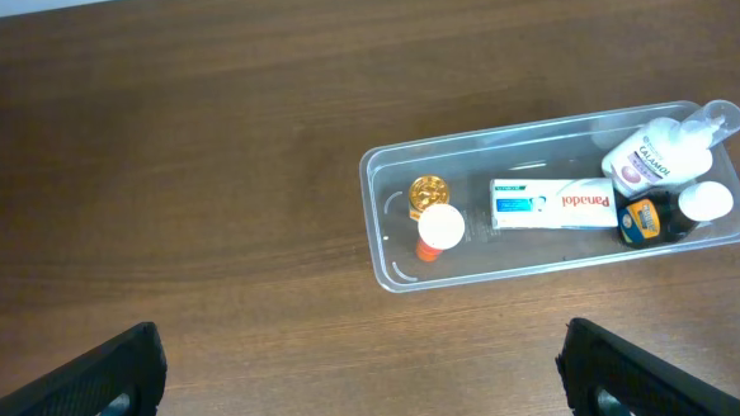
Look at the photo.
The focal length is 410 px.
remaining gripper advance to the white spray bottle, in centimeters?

27.9

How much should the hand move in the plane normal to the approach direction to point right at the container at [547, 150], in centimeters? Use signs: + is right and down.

19.1, 7.4

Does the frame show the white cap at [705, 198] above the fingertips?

yes

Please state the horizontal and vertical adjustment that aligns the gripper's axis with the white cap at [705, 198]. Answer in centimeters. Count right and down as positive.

28.0, 7.7

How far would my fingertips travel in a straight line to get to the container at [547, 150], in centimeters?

39.8

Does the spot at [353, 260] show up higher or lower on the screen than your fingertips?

higher

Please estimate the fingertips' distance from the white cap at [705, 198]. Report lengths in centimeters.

37.2

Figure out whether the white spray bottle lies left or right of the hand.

right

